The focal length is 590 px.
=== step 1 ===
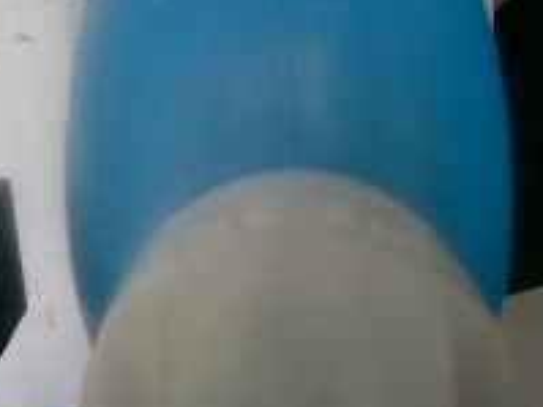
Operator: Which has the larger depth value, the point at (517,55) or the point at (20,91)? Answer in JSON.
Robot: {"result": "point at (517,55)"}
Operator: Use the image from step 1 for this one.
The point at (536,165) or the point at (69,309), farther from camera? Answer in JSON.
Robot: {"result": "point at (536,165)"}
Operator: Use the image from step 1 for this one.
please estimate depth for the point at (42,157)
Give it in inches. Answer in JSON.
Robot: {"result_in": 10.9}
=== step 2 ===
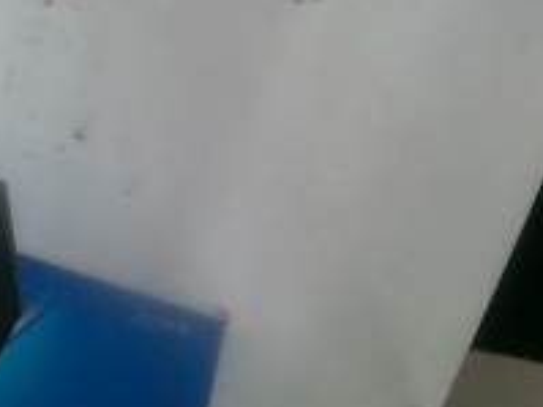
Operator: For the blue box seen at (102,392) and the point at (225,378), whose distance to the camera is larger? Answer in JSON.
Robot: {"result": "point at (225,378)"}
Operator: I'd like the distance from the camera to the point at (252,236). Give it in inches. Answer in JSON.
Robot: {"result_in": 13.8}
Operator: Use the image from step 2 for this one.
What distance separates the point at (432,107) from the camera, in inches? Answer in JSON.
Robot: {"result_in": 13.2}
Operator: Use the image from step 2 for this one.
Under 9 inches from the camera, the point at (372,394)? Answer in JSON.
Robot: {"result": false}
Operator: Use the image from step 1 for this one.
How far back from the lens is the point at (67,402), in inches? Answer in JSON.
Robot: {"result_in": 12.7}
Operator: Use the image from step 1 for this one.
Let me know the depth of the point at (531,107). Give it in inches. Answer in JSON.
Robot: {"result_in": 15.8}
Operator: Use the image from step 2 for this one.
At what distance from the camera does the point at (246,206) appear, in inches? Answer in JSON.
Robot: {"result_in": 13.6}
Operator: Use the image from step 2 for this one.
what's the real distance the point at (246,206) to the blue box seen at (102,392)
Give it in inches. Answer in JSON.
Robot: {"result_in": 5.3}
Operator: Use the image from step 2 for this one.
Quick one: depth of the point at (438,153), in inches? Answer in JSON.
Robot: {"result_in": 13.4}
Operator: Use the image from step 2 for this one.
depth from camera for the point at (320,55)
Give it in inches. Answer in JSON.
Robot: {"result_in": 12.9}
